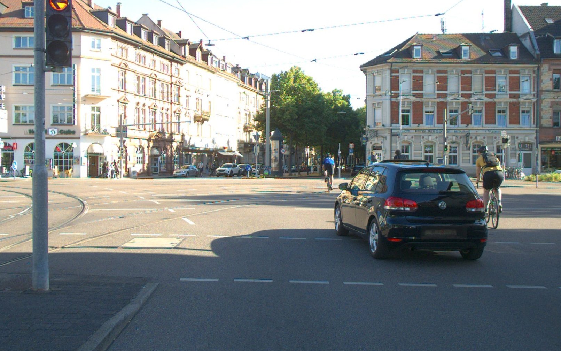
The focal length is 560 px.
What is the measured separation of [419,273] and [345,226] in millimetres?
3268

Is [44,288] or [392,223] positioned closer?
[44,288]

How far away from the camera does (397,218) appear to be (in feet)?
26.9

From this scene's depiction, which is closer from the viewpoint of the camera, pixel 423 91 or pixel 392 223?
pixel 392 223

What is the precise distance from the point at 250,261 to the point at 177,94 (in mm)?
67835

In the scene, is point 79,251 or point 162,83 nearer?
point 79,251

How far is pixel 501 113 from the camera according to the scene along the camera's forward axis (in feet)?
192

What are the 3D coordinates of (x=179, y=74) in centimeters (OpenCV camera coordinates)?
(-1357, -1287, 7492)

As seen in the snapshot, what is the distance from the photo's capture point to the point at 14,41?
56.5 meters

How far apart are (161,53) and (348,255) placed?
210ft

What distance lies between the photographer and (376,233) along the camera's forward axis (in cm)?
902

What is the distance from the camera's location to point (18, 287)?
20.5 feet

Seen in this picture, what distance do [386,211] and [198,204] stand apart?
10722 mm

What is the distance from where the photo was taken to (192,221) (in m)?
12.9

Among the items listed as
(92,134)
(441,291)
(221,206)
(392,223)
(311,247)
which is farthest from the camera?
(92,134)

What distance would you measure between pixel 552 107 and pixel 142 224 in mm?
56244

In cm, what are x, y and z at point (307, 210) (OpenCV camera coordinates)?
(78, 96, 1621)

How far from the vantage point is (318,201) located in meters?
19.3

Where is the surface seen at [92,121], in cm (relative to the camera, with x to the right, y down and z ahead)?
(-1934, -528, 5735)

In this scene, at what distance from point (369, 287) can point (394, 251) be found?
1.65m

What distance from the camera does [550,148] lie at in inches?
2724

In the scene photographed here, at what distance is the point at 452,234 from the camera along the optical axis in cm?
808

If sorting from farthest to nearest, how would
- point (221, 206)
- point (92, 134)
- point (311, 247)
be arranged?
point (92, 134) > point (221, 206) > point (311, 247)
